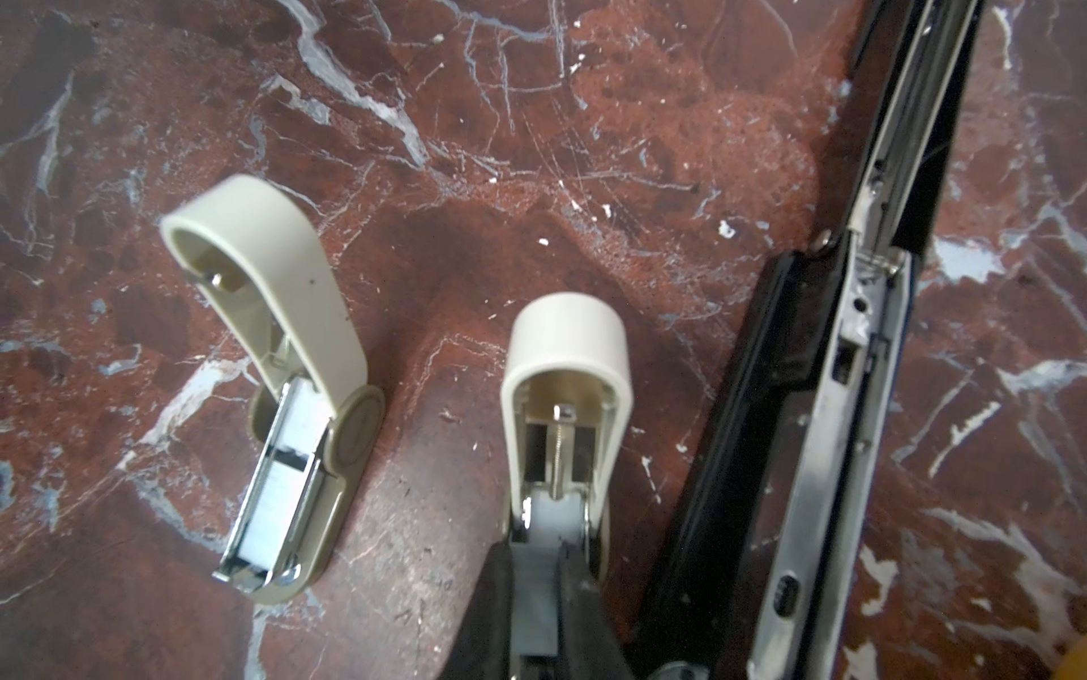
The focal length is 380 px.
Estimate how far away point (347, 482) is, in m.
0.118
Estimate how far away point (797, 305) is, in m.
0.111
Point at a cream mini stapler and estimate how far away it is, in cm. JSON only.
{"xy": [239, 237], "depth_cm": 6.7}
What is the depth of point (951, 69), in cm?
11.4
